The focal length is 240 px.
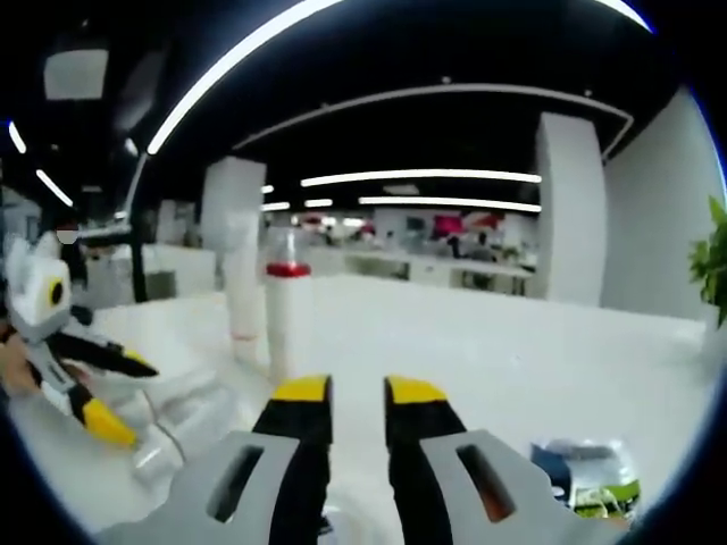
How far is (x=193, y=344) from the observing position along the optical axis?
0.926ft

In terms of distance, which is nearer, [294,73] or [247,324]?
[247,324]

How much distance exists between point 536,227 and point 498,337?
484.0cm

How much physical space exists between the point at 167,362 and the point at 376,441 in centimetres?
26.6

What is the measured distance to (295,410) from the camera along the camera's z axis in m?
0.07

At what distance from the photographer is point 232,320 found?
270mm

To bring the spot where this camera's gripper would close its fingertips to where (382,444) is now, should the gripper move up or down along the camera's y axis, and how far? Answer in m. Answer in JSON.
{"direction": "down", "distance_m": 0.083}

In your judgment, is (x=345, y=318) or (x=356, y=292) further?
(x=356, y=292)

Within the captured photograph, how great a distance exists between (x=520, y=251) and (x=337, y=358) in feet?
15.83

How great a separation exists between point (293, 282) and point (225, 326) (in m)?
0.25

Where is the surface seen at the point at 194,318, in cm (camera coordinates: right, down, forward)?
(-32.0, 9.0, 38.2)

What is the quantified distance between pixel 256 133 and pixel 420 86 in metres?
2.71

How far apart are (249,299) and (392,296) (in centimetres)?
49.4

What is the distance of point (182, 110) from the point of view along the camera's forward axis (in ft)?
5.56

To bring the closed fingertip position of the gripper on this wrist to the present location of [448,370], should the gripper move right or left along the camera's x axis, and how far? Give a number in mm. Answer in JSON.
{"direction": "right", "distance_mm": 103}

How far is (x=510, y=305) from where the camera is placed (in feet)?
2.08

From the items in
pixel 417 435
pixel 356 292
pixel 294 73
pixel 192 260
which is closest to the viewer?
pixel 417 435

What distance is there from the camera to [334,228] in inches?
197.63

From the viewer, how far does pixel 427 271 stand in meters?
2.23

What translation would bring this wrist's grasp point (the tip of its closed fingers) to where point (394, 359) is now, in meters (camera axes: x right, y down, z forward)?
(0.036, 0.065, 0.187)

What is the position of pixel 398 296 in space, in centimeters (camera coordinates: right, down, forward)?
(11.2, 7.4, 70.7)

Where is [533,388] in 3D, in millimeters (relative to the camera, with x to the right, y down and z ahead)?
(210, 142, 211)

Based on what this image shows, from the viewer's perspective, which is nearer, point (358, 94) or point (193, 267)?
point (193, 267)

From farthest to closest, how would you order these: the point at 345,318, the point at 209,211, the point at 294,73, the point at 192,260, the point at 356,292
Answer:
1. the point at 209,211
2. the point at 294,73
3. the point at 192,260
4. the point at 356,292
5. the point at 345,318

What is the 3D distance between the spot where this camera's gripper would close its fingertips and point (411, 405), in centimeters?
4.8

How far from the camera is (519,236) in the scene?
3.94 m

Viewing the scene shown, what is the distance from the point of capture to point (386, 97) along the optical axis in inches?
89.08
